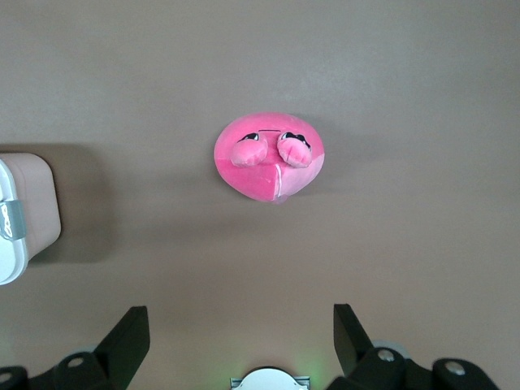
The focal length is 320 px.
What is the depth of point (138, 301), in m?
0.701
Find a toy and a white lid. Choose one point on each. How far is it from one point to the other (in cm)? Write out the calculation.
Toy: pixel (270, 153), depth: about 46.2 cm
White lid: pixel (13, 248), depth: about 50.3 cm
Difference in the image plane: about 43.9 cm
Depth difference = 50.3 - 46.2 = 4.1 cm
Straight-line distance = sqrt(difference in the image plane^2 + depth difference^2) = sqrt(43.9^2 + 4.1^2) = 44.1 cm
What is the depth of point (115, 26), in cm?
57.3
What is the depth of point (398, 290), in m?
0.666
